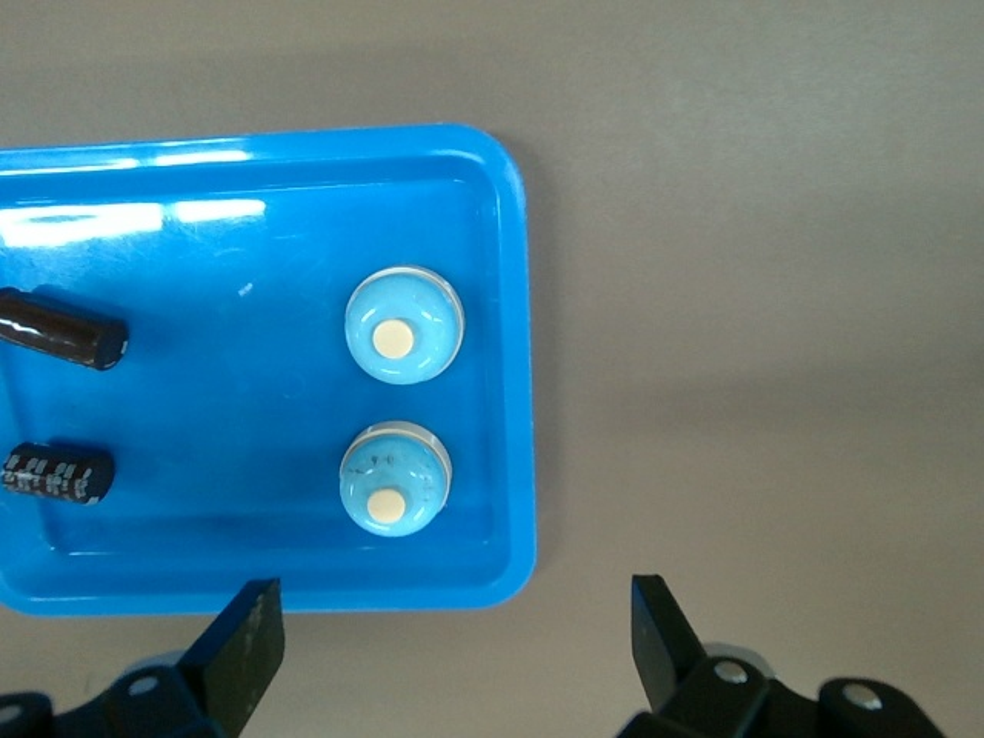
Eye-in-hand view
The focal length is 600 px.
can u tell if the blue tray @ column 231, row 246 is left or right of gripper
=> left
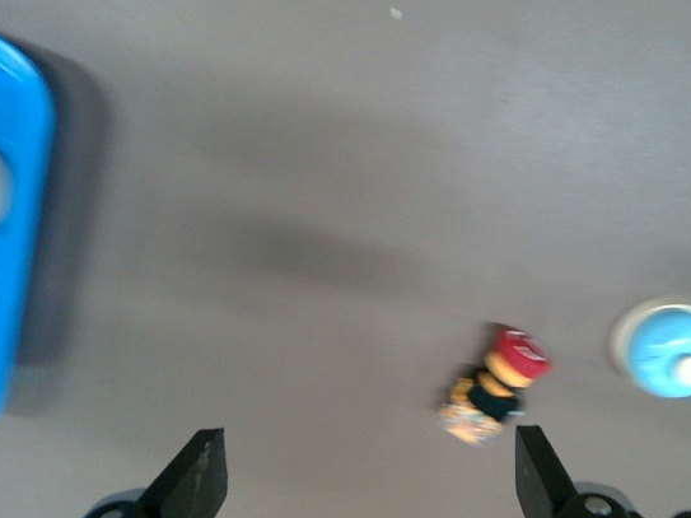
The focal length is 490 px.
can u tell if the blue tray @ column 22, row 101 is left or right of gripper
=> left
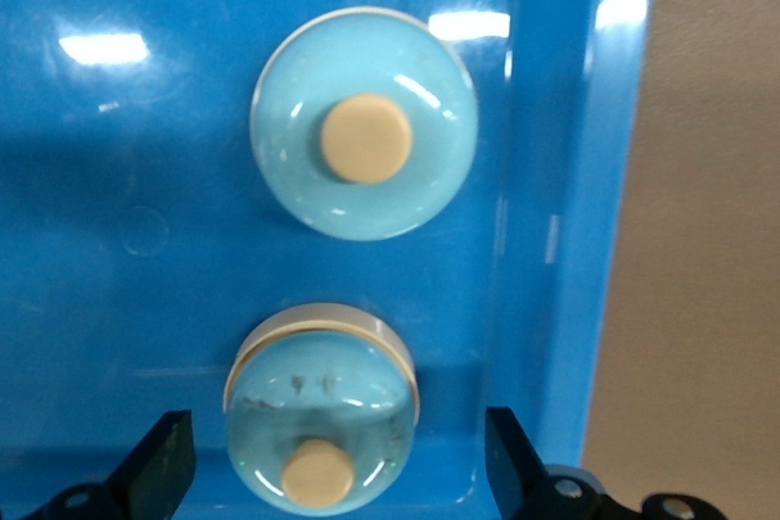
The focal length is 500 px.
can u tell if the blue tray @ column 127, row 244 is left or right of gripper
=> left
